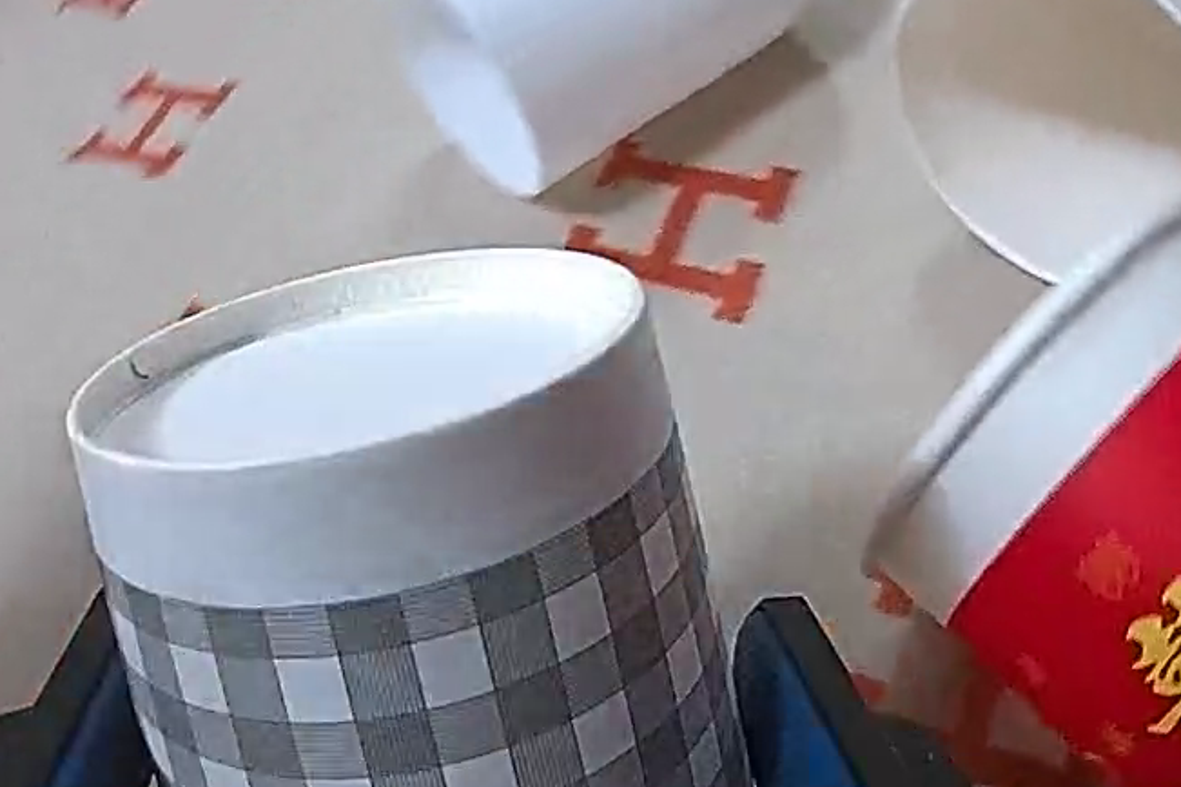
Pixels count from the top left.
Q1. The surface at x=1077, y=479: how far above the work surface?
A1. about 6.2 cm

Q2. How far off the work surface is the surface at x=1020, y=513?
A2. about 5.8 cm

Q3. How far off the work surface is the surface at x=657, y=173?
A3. about 0.0 cm

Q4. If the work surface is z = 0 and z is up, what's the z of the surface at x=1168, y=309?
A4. about 7.0 cm

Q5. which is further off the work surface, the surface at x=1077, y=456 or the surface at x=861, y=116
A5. the surface at x=1077, y=456

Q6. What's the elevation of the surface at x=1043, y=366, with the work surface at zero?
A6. about 6.8 cm

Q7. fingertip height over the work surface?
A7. about 5.8 cm

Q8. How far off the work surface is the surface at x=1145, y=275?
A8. about 7.1 cm

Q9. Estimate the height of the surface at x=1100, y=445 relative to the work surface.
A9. about 6.5 cm

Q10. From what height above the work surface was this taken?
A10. about 17.4 cm

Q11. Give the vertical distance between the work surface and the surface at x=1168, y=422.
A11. about 6.6 cm

